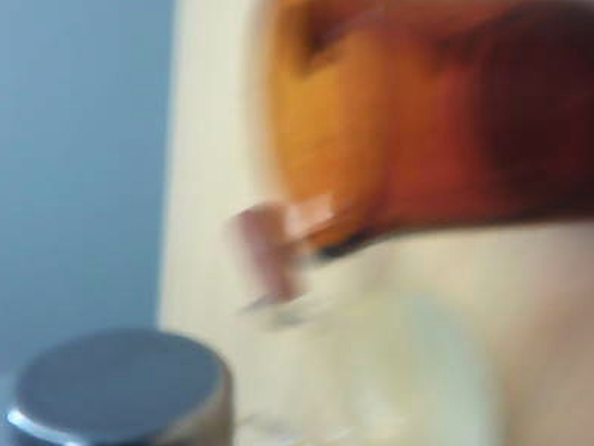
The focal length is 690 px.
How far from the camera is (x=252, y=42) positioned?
0.367 meters

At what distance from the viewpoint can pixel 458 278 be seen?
204mm

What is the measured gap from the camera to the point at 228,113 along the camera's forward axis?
16.84 inches

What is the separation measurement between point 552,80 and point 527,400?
88 millimetres

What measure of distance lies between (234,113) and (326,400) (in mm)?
183

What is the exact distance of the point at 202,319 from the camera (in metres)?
0.558

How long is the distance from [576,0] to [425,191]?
0.187 feet

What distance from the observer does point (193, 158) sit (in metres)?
0.542

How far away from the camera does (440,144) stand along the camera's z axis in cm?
11.9

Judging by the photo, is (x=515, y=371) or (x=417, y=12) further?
(x=515, y=371)

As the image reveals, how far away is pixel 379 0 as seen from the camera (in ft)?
0.390

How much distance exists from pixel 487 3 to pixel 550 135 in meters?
0.028

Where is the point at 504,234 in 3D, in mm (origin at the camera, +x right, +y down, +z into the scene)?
(52, 3, 182)

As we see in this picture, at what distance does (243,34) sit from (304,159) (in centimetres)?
24.8

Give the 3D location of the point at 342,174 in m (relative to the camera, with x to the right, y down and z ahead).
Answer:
(0.009, -0.010, 0.140)

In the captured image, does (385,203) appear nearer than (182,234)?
Yes

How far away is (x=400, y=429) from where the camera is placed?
190mm

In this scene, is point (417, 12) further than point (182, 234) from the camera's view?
No

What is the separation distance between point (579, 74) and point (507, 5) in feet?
0.062

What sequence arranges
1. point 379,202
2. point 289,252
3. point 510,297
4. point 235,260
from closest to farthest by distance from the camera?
point 379,202 < point 510,297 < point 289,252 < point 235,260

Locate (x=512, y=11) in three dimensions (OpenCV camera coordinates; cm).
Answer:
(4.0, -3.9, 13.4)

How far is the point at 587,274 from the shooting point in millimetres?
157

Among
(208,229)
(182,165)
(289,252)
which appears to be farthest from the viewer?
(182,165)
